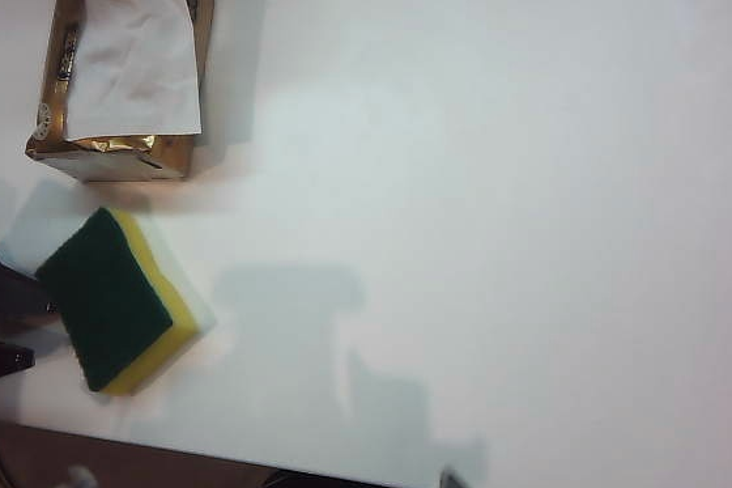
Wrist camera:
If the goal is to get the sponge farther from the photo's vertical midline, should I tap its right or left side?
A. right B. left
A. right
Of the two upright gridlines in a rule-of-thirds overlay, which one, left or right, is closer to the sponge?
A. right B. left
B. left
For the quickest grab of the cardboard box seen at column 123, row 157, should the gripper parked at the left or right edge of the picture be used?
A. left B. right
A. left
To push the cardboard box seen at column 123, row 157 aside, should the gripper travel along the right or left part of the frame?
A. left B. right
A. left
